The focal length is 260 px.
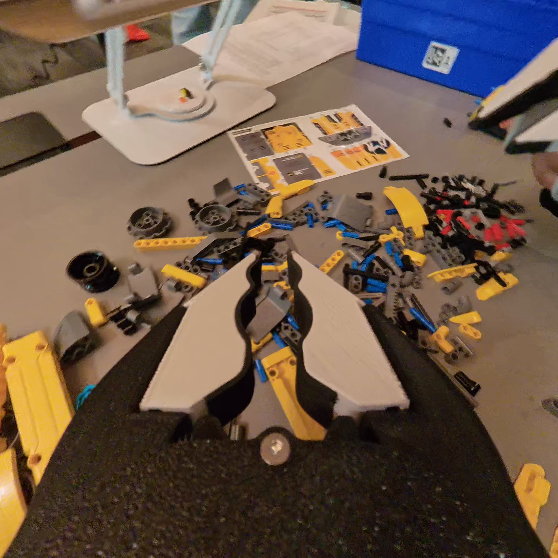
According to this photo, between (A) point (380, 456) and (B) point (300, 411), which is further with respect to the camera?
(B) point (300, 411)

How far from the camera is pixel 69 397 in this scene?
163 mm

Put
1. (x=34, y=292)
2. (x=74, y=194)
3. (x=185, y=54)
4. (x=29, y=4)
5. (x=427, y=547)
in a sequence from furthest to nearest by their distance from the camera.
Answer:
(x=185, y=54), (x=74, y=194), (x=34, y=292), (x=29, y=4), (x=427, y=547)

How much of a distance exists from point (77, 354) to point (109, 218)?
13.8 centimetres

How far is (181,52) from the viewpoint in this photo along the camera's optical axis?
45.8 centimetres

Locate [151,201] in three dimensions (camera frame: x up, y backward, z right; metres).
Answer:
(0.081, -0.273, -0.133)

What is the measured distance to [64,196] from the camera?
0.892 feet

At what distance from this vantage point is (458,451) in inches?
2.18

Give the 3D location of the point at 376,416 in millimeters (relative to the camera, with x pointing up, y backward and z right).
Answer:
(-32, -62, 23)

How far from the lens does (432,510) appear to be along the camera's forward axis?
0.04m

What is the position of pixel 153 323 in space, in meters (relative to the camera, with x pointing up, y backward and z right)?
(-0.034, -0.204, -0.099)

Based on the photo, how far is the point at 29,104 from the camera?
0.36 metres

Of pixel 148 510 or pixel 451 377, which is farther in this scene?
pixel 451 377

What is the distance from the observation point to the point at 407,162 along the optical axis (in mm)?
320

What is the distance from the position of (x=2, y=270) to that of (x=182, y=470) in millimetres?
285

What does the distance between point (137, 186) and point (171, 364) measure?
0.27 metres

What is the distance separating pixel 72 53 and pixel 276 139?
291.4 centimetres

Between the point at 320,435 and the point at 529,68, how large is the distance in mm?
229

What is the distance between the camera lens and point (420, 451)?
0.06 metres

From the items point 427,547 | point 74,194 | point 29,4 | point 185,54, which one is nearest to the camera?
point 427,547

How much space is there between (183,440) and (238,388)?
1.7 cm

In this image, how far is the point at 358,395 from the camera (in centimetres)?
6.6
